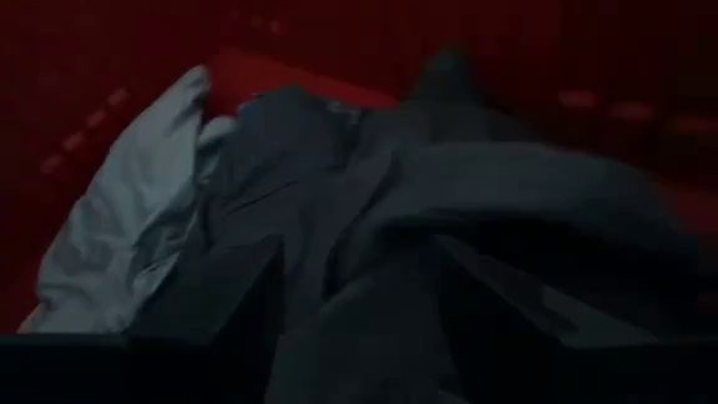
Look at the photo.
Depth-wise, along the approach, the light grey garment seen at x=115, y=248 lies in front of the fingers by 7.5 in.
Relative to my fingers, the light grey garment is on my left.
